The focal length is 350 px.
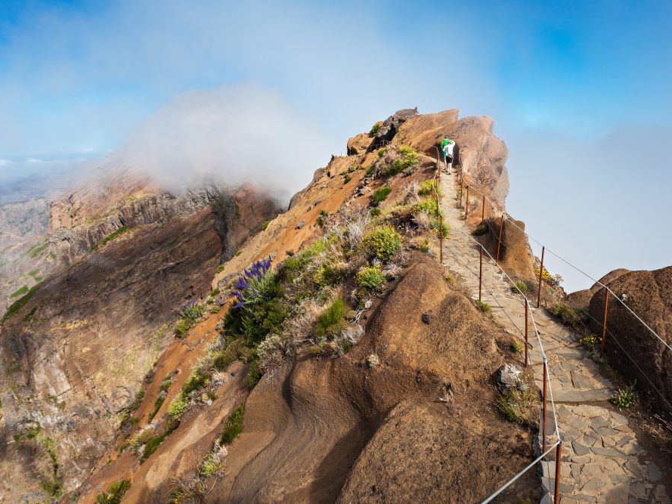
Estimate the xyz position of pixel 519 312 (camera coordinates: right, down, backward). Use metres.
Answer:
(3.91, 1.28, -7.50)

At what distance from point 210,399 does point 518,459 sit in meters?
8.90

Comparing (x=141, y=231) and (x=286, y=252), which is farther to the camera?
(x=141, y=231)

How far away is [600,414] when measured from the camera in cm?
510

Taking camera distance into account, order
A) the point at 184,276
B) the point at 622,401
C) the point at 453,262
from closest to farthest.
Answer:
the point at 622,401, the point at 453,262, the point at 184,276

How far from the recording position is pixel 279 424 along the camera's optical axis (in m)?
7.57

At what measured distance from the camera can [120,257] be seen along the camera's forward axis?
54.1 m

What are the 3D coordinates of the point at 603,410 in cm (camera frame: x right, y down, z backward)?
(391, 232, -516)

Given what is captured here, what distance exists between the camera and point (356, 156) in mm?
35267

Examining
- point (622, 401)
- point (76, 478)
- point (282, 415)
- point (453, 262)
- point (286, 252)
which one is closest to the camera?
point (622, 401)

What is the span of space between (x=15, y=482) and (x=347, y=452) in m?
49.0

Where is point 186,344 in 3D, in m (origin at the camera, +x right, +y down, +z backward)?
(-7.68, 4.73, -18.22)

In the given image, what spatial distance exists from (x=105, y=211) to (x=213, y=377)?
235 ft

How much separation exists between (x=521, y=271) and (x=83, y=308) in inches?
2112

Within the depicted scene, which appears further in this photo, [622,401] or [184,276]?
[184,276]

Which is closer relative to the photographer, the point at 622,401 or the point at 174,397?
the point at 622,401

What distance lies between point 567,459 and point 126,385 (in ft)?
162

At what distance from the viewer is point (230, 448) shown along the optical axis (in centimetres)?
792

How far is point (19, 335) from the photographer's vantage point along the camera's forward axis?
42.4 meters

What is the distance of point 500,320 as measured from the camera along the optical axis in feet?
23.4

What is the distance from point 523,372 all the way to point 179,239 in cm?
6007

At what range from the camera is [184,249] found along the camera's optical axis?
57886mm

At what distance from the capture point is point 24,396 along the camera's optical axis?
40.8m
